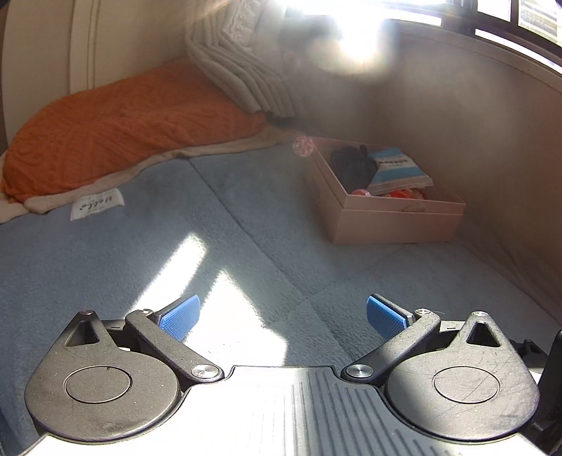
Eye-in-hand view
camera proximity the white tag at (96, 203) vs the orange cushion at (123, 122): The white tag
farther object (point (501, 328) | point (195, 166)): Point (195, 166)
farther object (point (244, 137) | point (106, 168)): Point (244, 137)
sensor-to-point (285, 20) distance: 55 centimetres
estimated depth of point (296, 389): 6 centimetres
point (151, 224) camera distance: 30 centimetres
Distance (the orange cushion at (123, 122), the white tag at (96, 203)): 18 centimetres
